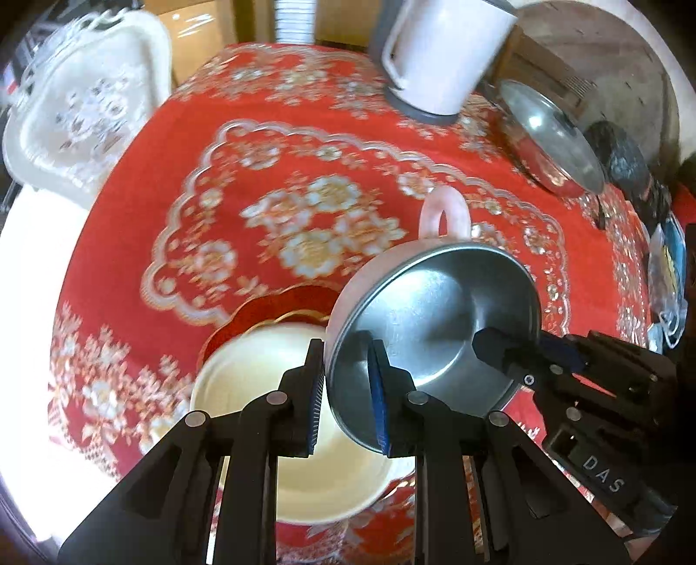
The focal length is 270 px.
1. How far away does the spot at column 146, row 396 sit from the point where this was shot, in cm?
20.9
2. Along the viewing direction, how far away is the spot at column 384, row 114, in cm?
34.2
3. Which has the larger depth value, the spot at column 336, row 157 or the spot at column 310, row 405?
spot at column 336, row 157
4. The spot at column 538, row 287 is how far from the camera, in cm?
30.0
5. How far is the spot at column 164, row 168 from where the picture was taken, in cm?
27.8
